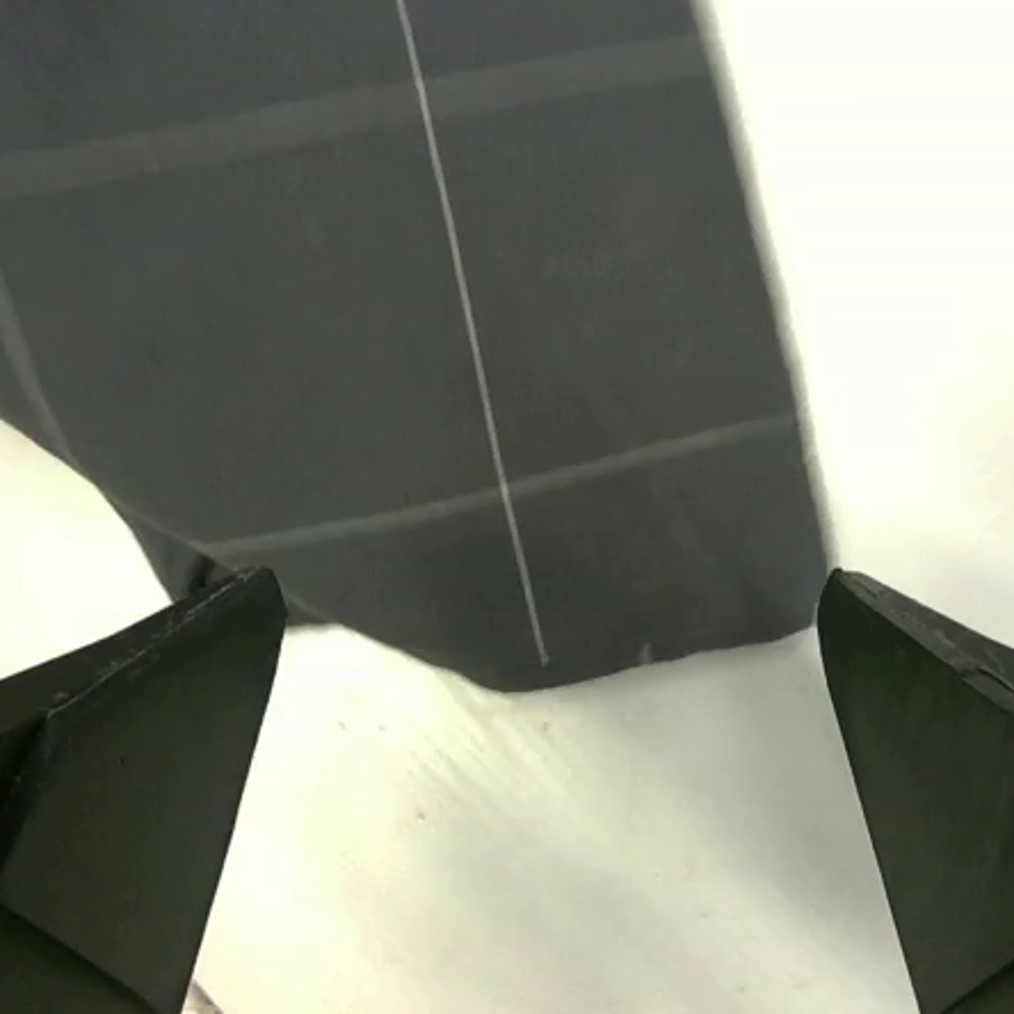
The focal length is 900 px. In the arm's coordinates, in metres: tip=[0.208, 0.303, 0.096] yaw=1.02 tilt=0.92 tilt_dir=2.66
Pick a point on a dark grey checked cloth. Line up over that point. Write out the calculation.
Dark grey checked cloth: pixel (332, 227)
Where the gripper would land: (581, 564)
Error right in the picture ~ -0.068 m
Error up in the picture ~ 0.091 m
Picture right, in the arm's axes = (cos(yaw), sin(yaw)) = (cos(1.02), sin(1.02)) = (0.523, 0.852)
Picture up, in the arm's axes = (-sin(yaw), cos(yaw)) = (-0.852, 0.523)
Move = error right * picture right + error up * picture up = -0.068 * (0.523, 0.852) + 0.091 * (-0.852, 0.523) = (-0.113, -0.010) m
Target = tip + move = (0.208, 0.303) + (-0.113, -0.010) = (0.095, 0.293) m
Length of the move = sqrt((-0.113)**2 + (-0.010)**2) = 0.113 m
Lined up before moving (within 0.02 m)? 0.113 >= 0.02, so no
